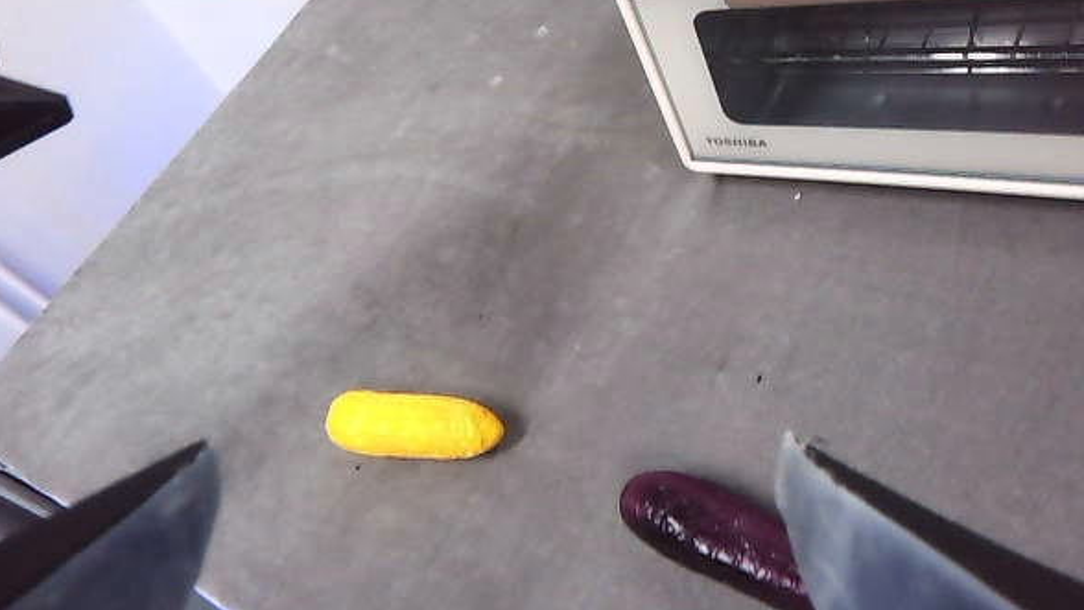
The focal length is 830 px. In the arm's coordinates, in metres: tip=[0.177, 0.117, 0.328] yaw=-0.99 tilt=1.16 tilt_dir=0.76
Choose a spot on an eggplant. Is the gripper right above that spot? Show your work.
Eggplant: at (692, 518)
Going straight down, the gripper lands: below the picture
Gap right in the picture ≈ -0.011 m
Gap up in the picture ≈ 0.132 m
Picture right, in the arm's axes = (cos(yaw), sin(yaw)) = (cos(-0.99), sin(-0.99)) = (0.549, -0.836)
Picture up, in the arm's axes = (-sin(yaw), cos(yaw)) = (0.836, 0.549)
Move = gap right · picture right + gap up · picture up = -0.011 · (0.549, -0.836) + 0.132 · (0.836, 0.549) = (0.104, 0.082) m
New position = tip + move = (0.177, 0.117) + (0.104, 0.082) = (0.281, 0.199) m
Length of the move = √(0.104² + 0.082²) = 0.132 m
Lined up (within 0.02 m)? 0.132 ≥ 0.02, so no
